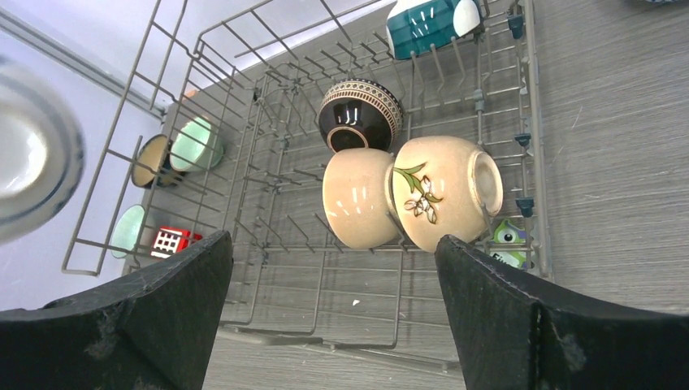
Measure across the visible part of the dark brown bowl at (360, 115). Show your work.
True size ~ 10.6 cm
Edge pixels: (318, 116), (402, 113)
Apparent size = sqrt((402 - 318)**2 + (116 - 113)**2) = 84 px
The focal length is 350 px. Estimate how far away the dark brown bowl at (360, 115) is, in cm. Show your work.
Depth = focal length * true size / apparent size = 350 * 10.6 / 84 = 44.2 cm
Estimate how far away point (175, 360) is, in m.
0.10
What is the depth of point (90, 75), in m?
0.83
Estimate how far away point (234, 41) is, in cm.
73.9
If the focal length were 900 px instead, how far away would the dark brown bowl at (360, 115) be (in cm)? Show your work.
Depth = focal length * true size / apparent size = 900 * 10.6 / 84 = 113.6 cm
